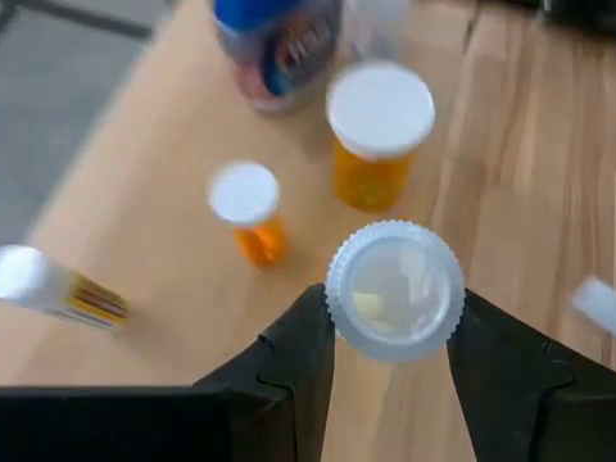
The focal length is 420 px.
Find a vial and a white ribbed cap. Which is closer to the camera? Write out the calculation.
Vial: at (50, 289), depth ≈ 14.3 cm
White ribbed cap: at (395, 289), depth ≈ 9.3 cm
Comparison: 9.3 < 14.3
Closer: white ribbed cap
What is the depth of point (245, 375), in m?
0.061
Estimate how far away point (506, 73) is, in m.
0.469
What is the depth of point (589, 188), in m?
0.420
